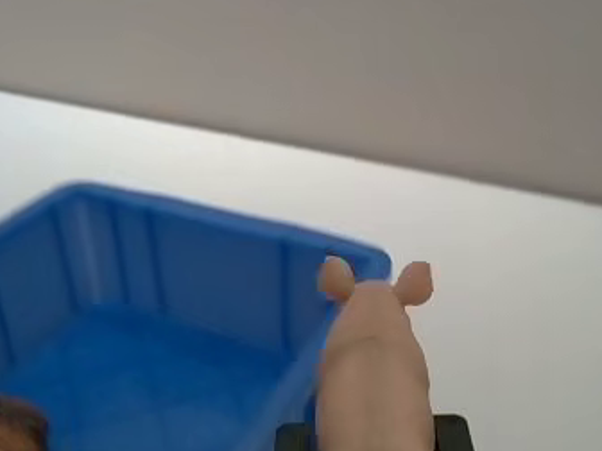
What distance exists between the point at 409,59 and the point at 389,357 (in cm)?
39.8

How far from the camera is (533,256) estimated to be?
17.42 inches

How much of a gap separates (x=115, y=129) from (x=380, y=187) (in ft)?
0.792

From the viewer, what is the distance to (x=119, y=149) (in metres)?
0.587

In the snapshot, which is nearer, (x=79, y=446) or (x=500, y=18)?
(x=79, y=446)

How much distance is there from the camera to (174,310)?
0.379 m

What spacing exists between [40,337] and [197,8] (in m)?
0.320

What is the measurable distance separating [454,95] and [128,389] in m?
0.320

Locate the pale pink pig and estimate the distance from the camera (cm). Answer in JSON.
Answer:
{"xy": [373, 403], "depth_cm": 15.1}

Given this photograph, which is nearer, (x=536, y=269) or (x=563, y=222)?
(x=536, y=269)

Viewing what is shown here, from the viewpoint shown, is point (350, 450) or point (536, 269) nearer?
point (350, 450)

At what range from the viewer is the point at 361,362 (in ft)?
0.529

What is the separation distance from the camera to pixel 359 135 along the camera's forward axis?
0.573 meters

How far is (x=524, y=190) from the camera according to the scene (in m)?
0.531

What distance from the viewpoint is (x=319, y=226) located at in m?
0.478

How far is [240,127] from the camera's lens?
2.023 feet

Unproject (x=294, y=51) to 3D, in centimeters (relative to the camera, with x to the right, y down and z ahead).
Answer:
(-0.4, -13.6, 56.2)

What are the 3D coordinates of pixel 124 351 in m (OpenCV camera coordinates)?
(-0.089, 0.064, 0.363)
